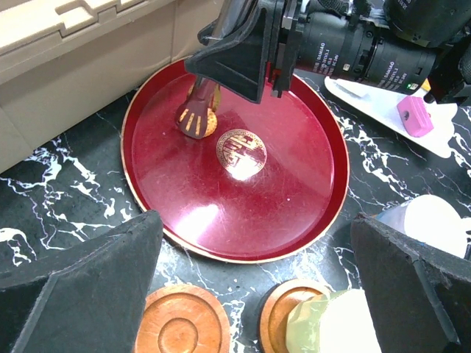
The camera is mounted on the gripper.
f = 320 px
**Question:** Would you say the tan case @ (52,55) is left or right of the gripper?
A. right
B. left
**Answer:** B

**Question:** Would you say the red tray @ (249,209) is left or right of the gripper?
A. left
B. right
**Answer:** A

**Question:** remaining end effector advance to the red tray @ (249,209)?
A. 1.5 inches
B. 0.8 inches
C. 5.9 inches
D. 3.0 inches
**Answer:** C

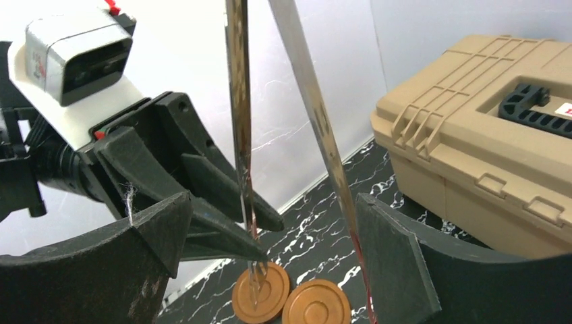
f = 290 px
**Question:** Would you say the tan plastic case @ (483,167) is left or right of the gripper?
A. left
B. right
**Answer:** B

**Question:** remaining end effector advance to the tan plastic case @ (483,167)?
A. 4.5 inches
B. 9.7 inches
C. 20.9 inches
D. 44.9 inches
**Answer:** A

